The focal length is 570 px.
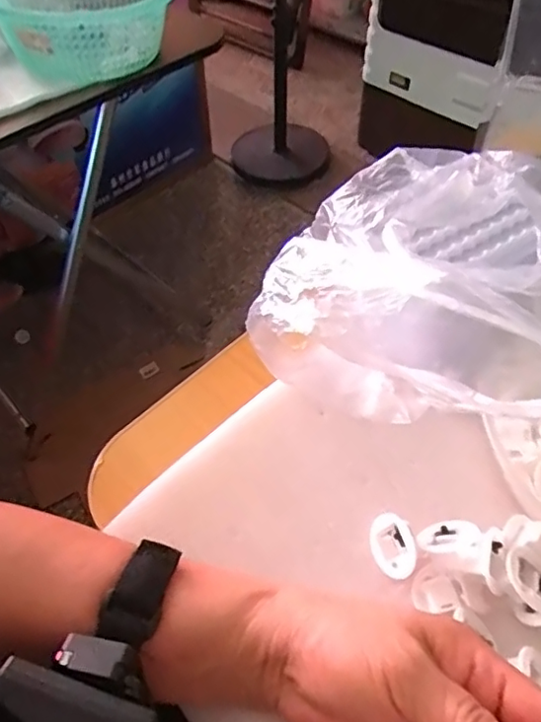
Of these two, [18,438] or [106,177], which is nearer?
[18,438]

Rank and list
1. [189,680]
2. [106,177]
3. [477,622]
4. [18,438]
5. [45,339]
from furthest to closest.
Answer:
[106,177], [45,339], [18,438], [477,622], [189,680]

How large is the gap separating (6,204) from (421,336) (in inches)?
28.58

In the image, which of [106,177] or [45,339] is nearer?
[45,339]

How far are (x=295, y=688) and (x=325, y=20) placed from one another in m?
2.224

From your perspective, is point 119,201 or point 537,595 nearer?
point 537,595

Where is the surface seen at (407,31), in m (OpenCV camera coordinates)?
(0.313, -0.757, 1.281)

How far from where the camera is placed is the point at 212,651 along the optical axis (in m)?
0.265

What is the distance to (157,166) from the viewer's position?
157.2 centimetres

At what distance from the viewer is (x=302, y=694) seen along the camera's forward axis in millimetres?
254

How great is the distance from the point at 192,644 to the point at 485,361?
10.07 inches

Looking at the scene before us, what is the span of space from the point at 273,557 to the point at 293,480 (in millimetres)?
47

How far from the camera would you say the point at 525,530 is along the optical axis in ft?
1.049

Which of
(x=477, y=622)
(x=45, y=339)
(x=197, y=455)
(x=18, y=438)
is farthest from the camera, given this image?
(x=45, y=339)

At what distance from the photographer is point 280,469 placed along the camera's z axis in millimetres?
355

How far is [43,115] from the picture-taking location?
67.0cm

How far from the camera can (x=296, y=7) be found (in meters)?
1.866

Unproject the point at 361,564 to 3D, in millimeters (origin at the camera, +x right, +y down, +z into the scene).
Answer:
(51, 115, 328)

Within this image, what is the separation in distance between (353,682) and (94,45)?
0.700 meters

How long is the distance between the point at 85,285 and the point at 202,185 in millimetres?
492

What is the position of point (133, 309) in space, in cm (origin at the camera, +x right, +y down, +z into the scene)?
(-34.2, -13.0, 139.9)

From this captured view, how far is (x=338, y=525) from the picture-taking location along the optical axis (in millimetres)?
342

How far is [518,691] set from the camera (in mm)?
242
